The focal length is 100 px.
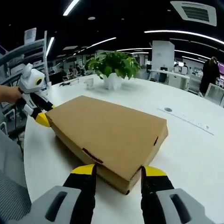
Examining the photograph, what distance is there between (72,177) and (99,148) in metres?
0.058

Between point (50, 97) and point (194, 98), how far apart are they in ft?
3.921

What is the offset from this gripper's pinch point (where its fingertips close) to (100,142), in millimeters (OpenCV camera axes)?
(-35, -23, 14)

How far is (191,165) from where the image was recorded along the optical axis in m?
0.158

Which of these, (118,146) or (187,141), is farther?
(187,141)

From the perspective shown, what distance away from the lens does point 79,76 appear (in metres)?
5.036

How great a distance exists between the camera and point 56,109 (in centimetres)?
25.5

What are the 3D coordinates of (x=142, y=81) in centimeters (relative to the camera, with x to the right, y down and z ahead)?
(33.1, -33.7, 100.2)

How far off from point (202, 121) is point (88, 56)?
6964 millimetres

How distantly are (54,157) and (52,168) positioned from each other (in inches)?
1.32

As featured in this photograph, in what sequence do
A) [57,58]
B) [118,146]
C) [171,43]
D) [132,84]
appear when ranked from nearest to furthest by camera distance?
[118,146] → [132,84] → [171,43] → [57,58]

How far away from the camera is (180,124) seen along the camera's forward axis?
12.33 inches

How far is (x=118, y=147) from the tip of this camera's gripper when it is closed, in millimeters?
21

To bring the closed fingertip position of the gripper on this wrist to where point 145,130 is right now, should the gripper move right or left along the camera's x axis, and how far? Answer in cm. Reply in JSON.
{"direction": "right", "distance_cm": 3.5}

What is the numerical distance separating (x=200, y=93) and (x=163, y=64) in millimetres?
3900

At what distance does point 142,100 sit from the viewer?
51.7 cm

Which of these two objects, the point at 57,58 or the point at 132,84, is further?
the point at 57,58

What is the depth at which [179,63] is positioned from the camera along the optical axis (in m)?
4.471

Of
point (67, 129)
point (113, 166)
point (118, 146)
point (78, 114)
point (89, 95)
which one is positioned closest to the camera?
point (113, 166)

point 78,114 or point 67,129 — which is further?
point 78,114

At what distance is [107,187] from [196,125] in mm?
394

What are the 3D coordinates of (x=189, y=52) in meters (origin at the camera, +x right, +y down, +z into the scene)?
(4.662, -3.890, 3.881)

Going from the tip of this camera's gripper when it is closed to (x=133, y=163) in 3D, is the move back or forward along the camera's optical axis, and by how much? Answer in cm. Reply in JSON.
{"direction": "back", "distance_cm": 2.1}

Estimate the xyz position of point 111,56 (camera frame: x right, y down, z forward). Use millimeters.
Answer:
(-9, -359, 569)

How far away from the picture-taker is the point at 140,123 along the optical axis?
16.6cm

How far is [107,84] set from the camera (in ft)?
2.358

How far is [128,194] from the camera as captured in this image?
0.437 feet
